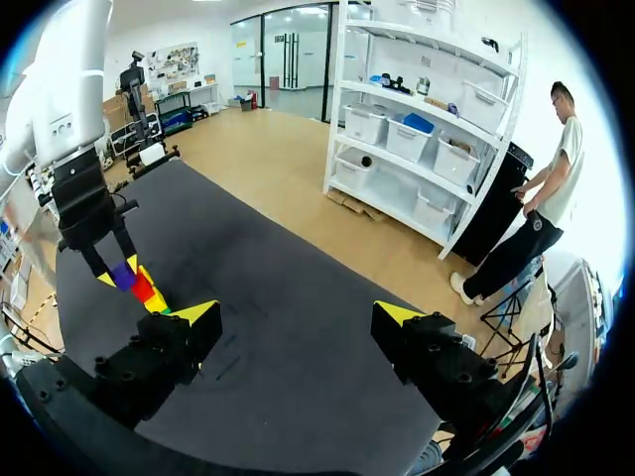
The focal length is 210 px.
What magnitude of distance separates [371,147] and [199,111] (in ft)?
11.389

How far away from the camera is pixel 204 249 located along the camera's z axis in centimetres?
44.2

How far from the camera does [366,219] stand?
1.574 metres

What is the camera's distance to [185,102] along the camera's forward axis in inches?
108.38

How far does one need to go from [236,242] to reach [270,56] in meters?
3.836

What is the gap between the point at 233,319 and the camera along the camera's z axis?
338 millimetres

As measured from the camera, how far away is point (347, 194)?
170.6cm

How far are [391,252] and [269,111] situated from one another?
3.375 metres

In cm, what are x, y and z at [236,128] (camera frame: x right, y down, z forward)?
(-102.2, -155.9, 280.7)

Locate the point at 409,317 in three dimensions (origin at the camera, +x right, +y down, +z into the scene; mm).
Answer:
(51, 42, 86)

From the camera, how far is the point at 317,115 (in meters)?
3.137

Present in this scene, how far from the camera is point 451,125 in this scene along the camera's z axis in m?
1.107

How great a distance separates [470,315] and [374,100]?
1780 millimetres

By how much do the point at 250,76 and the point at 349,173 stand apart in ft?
10.980

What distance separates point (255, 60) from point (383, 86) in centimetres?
317.1

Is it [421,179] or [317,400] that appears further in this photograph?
[421,179]

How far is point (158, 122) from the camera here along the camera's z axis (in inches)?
93.54

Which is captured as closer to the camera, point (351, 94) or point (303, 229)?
point (303, 229)

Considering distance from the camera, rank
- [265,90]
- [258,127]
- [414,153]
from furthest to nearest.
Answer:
[265,90]
[258,127]
[414,153]

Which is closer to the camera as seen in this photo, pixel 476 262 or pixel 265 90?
pixel 476 262

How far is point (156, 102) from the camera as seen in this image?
2229 millimetres

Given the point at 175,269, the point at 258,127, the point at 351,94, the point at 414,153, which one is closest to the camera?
the point at 175,269

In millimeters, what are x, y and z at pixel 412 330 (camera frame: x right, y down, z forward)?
(44, 40, 70)
